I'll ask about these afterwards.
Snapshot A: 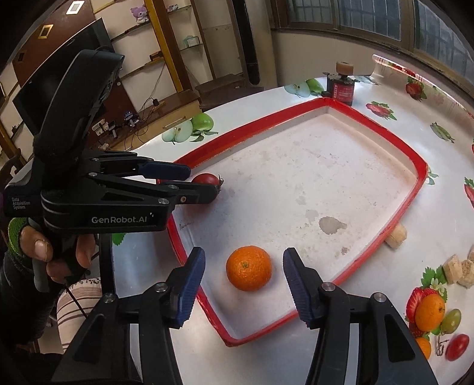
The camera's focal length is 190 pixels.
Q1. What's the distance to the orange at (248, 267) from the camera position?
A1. 12.4 cm

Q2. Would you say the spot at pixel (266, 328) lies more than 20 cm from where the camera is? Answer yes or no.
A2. no

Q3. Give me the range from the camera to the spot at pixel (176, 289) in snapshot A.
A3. 7.4 cm

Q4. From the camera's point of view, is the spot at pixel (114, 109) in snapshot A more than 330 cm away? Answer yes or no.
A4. no

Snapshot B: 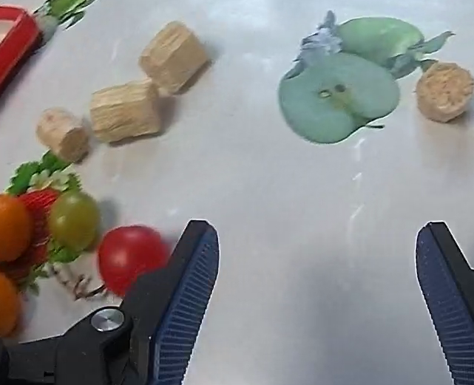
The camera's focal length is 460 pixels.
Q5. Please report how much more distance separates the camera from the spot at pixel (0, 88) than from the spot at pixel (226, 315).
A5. 12.9 cm

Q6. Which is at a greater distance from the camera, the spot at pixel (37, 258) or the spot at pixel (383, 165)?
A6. the spot at pixel (37, 258)

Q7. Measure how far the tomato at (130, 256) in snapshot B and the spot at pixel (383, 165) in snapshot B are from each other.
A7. 11.3 cm

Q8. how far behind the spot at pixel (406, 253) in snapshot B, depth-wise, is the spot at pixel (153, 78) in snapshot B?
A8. 7.5 cm

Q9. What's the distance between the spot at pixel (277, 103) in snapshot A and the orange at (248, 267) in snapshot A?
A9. 29.8 cm

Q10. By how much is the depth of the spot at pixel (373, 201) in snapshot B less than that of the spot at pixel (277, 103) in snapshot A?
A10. 13.0 cm

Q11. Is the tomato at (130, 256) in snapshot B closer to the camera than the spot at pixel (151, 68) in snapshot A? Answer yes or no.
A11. yes

